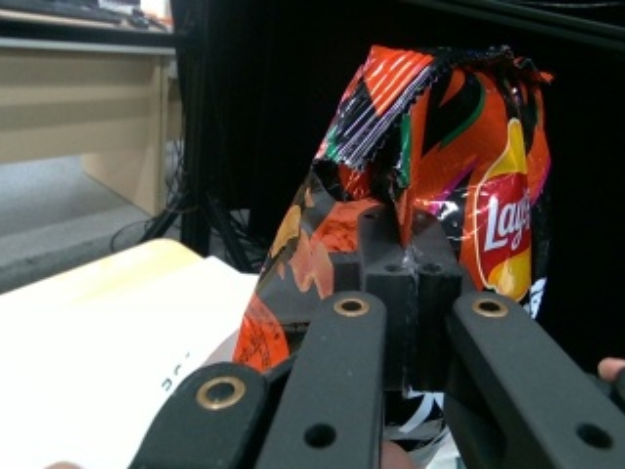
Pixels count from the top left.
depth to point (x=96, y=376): 36.3 centimetres
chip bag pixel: (x=465, y=165)
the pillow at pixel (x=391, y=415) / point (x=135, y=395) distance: Pillow not visible
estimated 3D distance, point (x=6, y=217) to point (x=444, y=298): 206.1 centimetres
